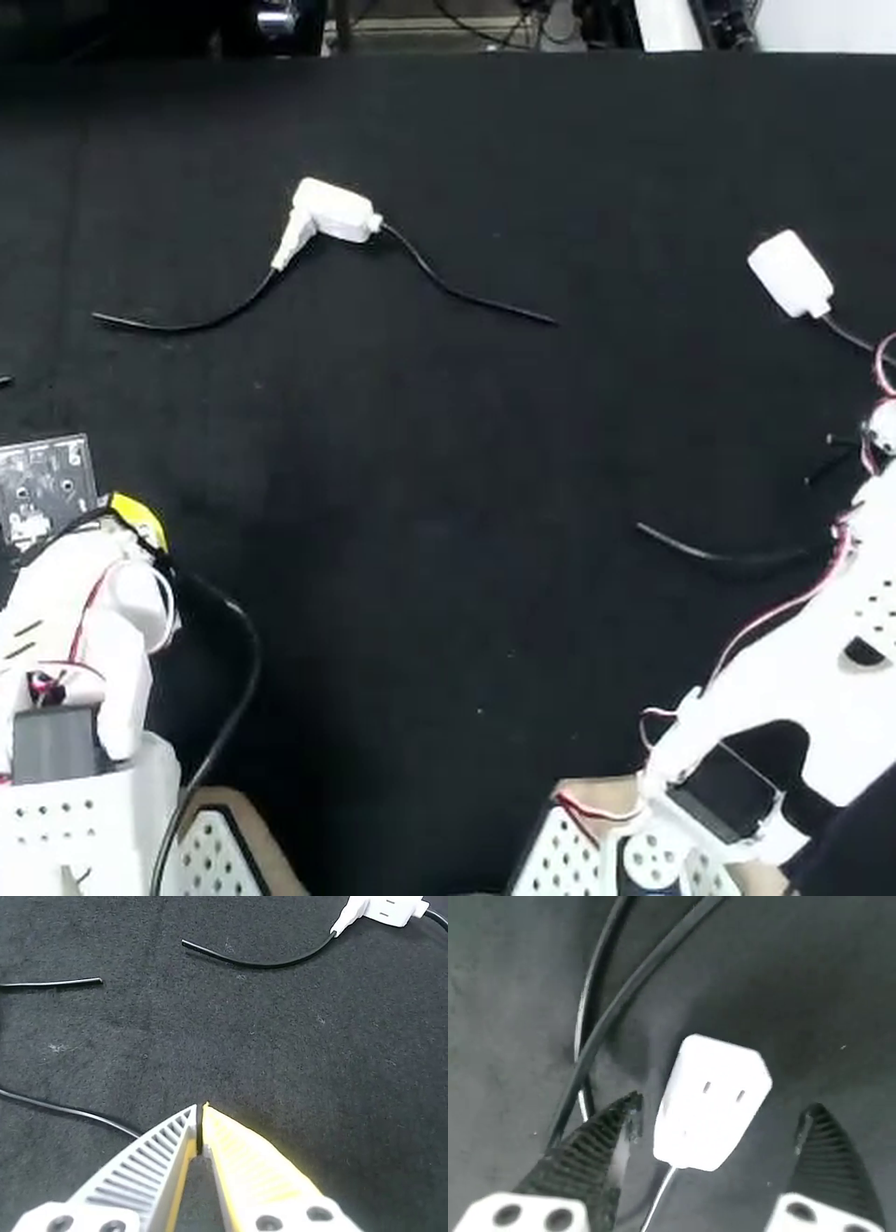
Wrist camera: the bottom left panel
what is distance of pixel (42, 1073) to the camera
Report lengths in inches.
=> Approx. 7.3 in.
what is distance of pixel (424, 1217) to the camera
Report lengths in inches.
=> Approx. 6.3 in.
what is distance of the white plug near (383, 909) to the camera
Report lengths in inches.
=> Approx. 9.8 in.
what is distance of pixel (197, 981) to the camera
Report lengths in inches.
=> Approx. 8.8 in.
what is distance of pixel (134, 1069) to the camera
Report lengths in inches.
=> Approx. 7.5 in.
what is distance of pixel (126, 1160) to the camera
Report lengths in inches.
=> Approx. 3.8 in.
